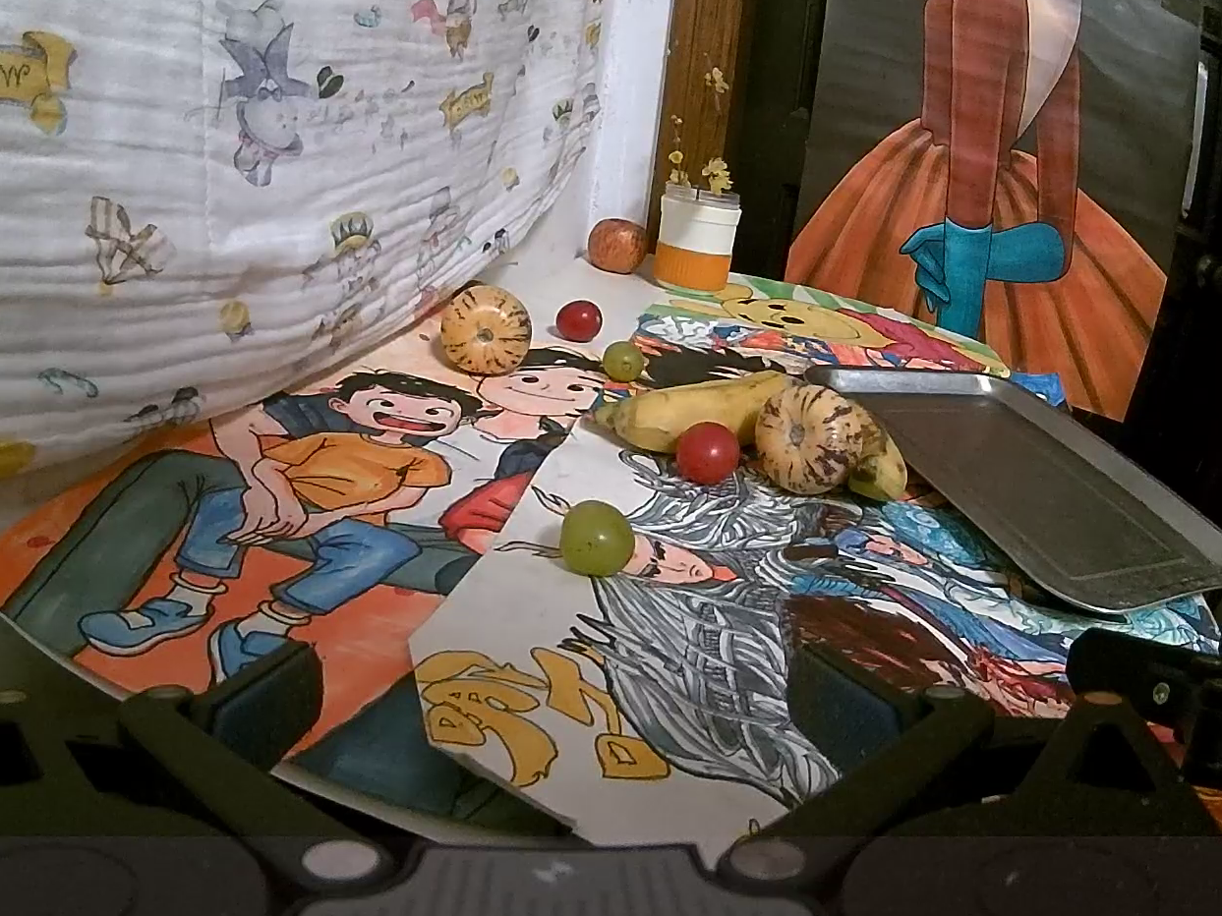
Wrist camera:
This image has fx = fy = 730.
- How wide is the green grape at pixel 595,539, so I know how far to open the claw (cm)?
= 2.6
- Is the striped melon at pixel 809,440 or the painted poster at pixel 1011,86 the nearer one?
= striped melon
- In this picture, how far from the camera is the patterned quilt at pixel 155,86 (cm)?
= 19.0
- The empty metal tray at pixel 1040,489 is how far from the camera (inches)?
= 14.4
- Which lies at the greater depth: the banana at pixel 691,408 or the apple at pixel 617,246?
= apple
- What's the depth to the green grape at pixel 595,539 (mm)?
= 243
